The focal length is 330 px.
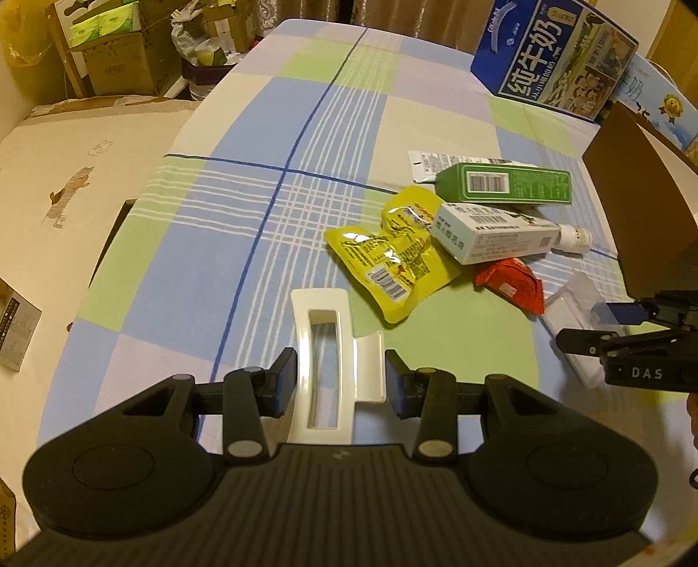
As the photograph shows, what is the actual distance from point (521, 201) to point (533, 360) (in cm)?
12.6

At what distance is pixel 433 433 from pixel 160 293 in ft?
0.671

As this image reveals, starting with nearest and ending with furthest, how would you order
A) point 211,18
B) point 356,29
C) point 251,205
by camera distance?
point 251,205
point 356,29
point 211,18

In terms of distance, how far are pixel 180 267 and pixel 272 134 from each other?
0.165 metres

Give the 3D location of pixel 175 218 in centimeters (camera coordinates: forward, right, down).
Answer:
(23.8, -13.5, -4.8)

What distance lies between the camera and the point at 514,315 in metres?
0.231

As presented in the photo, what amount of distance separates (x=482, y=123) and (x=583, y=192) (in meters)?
0.164

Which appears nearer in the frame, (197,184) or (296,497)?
(296,497)

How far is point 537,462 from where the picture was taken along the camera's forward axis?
0.049m

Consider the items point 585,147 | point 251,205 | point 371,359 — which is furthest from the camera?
point 585,147

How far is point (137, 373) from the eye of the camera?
174 millimetres

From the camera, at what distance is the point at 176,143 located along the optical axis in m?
0.282

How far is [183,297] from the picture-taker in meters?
0.206

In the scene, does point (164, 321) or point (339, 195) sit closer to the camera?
point (164, 321)

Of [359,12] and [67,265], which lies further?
[359,12]

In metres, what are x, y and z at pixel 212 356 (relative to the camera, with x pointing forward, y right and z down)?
(0.189, -0.080, 0.049)

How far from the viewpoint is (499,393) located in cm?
8.2

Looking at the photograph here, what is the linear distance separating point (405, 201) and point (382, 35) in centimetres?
46.3

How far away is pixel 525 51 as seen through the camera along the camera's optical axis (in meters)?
0.338

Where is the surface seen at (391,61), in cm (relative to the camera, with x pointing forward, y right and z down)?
(42.2, 7.8, -33.7)

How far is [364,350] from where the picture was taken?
160 mm

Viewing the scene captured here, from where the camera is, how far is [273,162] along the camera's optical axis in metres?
0.280

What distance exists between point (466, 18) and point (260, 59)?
4.082 ft
